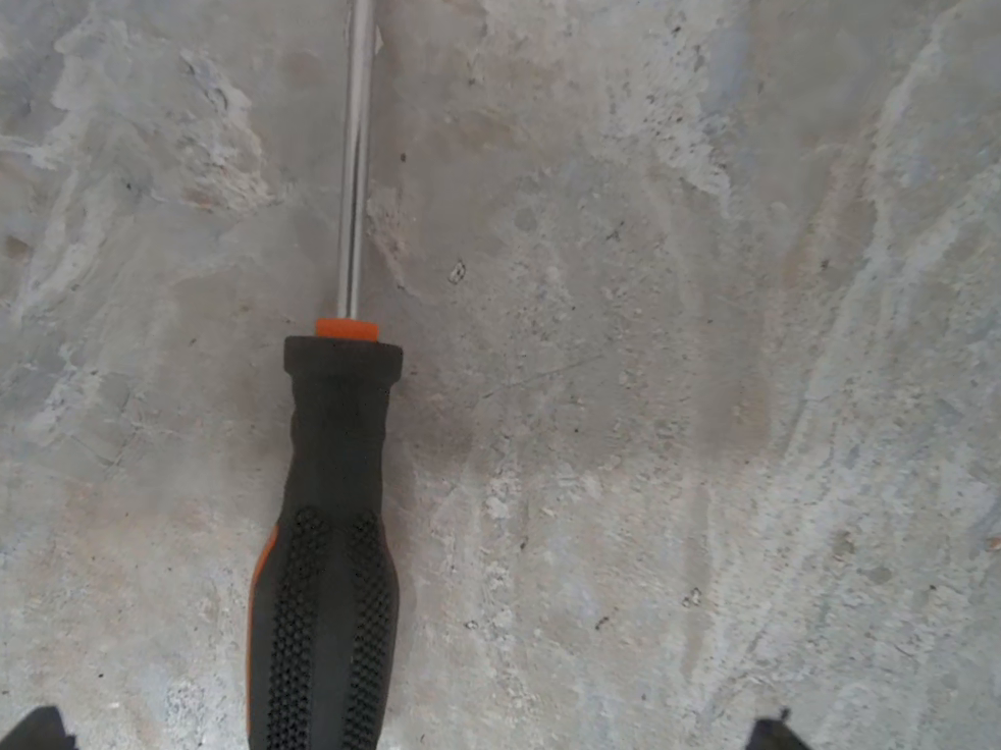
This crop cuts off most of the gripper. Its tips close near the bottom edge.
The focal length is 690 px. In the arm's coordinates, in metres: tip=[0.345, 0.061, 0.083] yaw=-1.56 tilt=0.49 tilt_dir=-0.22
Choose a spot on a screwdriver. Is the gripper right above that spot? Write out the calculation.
Screwdriver: at (337, 558)
Spot straight below the gripper: (435, 577)
Error right in the image: about -0.022 m
Error up in the image: about 0.012 m
Image right, in the arm's axes = (cos(yaw), sin(yaw)) = (cos(-1.56), sin(-1.56)) = (0.011, -1.000)
Image up, in the arm's axes = (-sin(yaw), cos(yaw)) = (1.000, 0.011)
Move = error right * image right + error up * image up = -0.022 * (0.011, -1.000) + 0.012 * (1.000, 0.011) = (0.012, 0.022) m
Target = tip + move = (0.345, 0.061) + (0.012, 0.022) = (0.357, 0.083) m
Distance to move = sqrt(0.012^2 + 0.022^2) = 0.025 m
Lined up (within 0.02 m)? 0.025 >= 0.02, so no
